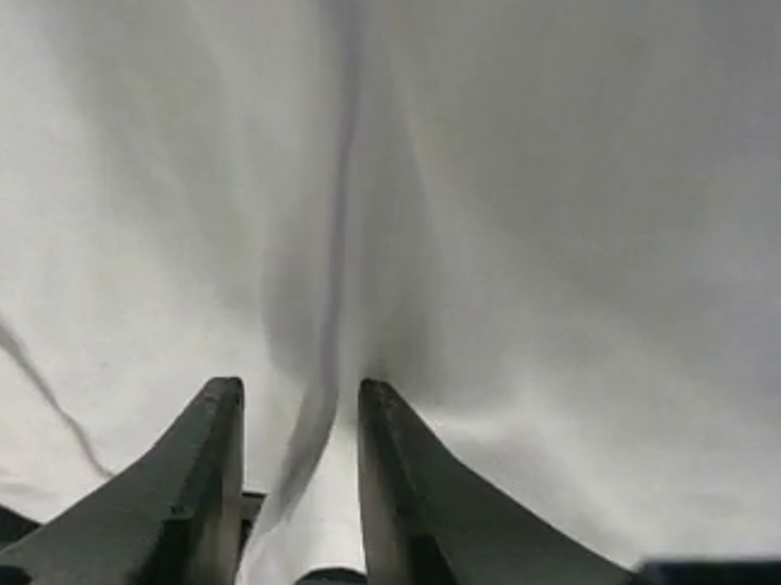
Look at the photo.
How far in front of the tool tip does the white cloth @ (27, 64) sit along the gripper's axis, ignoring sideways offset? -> ~2.8 cm
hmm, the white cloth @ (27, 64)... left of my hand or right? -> left
